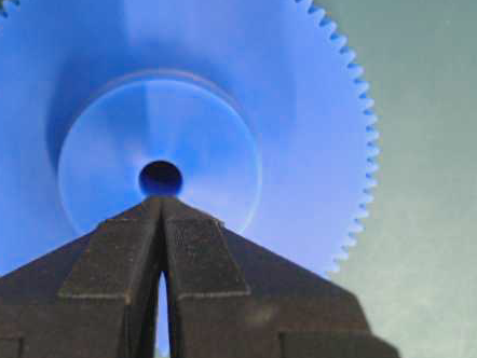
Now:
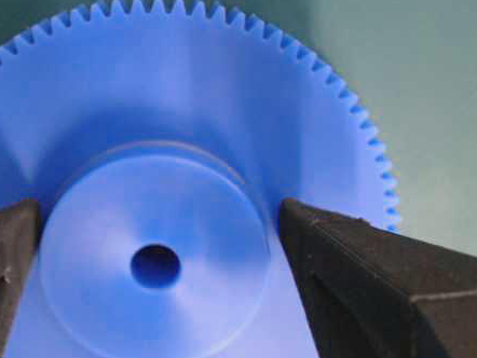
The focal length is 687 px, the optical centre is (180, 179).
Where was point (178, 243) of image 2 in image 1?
[180, 159]
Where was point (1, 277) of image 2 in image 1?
on the gripper
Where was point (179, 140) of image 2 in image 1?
[179, 69]
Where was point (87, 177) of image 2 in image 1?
[98, 102]
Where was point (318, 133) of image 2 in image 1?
[303, 59]
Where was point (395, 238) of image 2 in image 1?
on the gripper
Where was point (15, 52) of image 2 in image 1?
out of view
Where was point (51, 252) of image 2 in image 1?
[68, 171]
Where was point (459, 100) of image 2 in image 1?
[431, 29]
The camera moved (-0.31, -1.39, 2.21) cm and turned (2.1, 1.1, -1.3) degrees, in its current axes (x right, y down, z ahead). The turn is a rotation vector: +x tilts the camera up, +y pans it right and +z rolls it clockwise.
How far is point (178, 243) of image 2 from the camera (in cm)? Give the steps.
Same point in image 1: (180, 159)
Lens distortion: small
Without the rotation = (180, 159) rotated by (-2.1, -1.1, 1.3) degrees = (167, 184)
Shift in y = 184 - 243 = -59 px
Pixels from centre = 184 - 179 = 5 px
Depth = (focal length * move down - pixels from centre * move ahead) / shift = (687 * (-1.39) - 5 * 2.21) / (-59) = (-954.93 - 11.05) / (-59) = -965.98 / (-59) = 16.4 cm
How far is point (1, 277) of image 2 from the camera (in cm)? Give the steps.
Same point in image 1: it moves with the camera, so can't triangulate
Estimated depth ≈ 14.1 cm
